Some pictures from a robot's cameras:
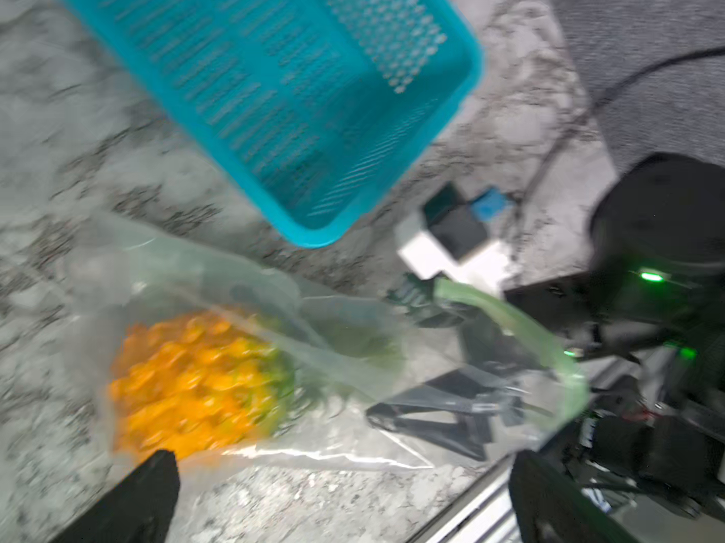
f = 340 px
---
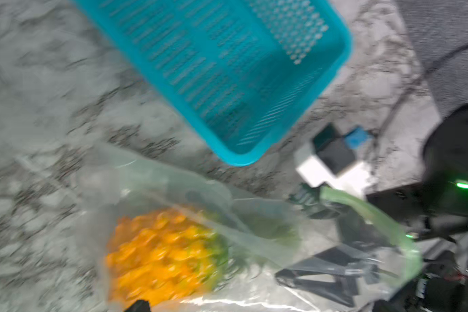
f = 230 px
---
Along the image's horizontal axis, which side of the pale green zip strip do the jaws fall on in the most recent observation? Left
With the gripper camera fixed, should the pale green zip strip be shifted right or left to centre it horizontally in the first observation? Left
